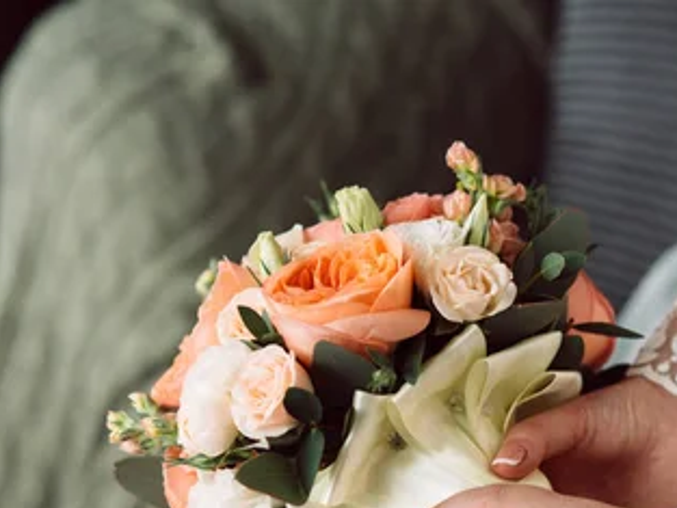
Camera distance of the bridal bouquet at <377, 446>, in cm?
I'd estimate 113.1 centimetres.
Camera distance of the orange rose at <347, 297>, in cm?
I'd estimate 107.6 centimetres.
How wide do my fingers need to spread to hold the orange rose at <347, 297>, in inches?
2.8 inches, roughly.
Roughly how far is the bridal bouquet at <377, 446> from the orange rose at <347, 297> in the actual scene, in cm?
It comes to 9.1 centimetres.
